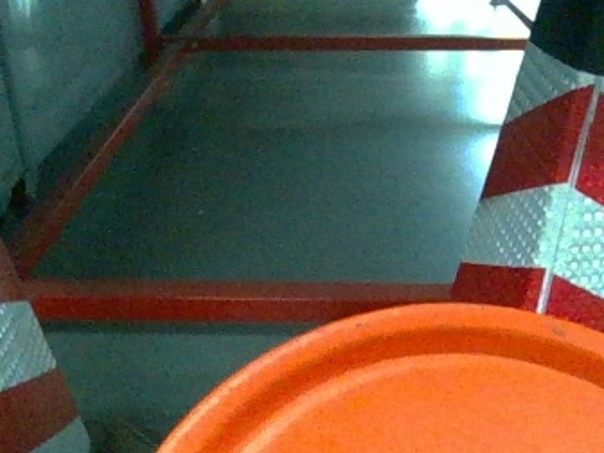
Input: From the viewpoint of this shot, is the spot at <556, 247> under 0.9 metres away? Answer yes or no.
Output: Yes.
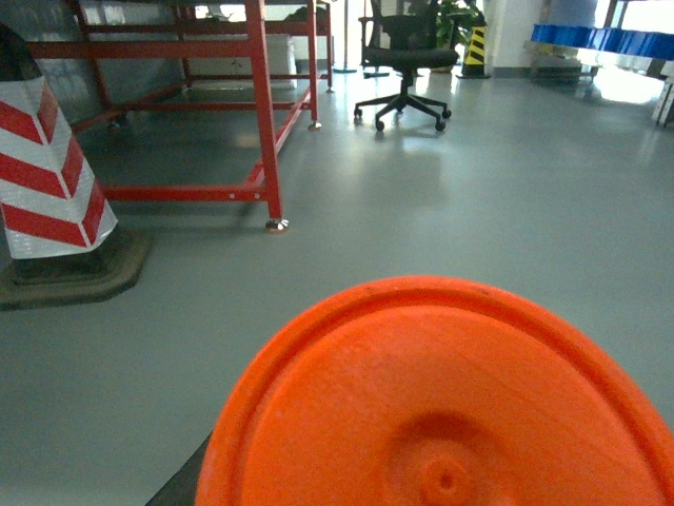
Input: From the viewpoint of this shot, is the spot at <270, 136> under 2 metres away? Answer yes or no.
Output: Yes.
